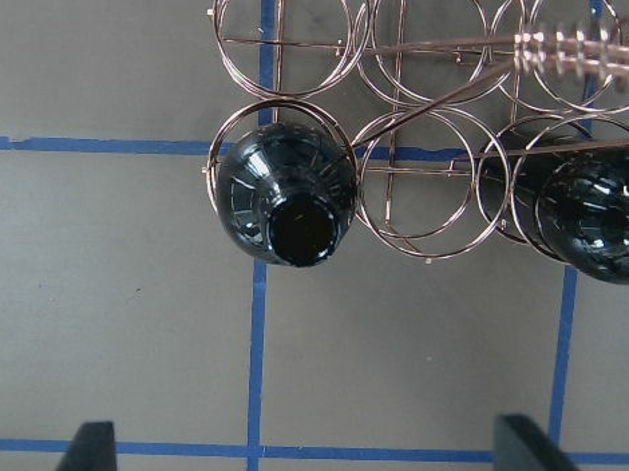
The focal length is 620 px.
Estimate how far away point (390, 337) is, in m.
0.478
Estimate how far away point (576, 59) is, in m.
0.144
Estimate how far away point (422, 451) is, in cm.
49.0
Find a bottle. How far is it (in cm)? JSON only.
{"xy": [283, 212], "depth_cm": 20.8}
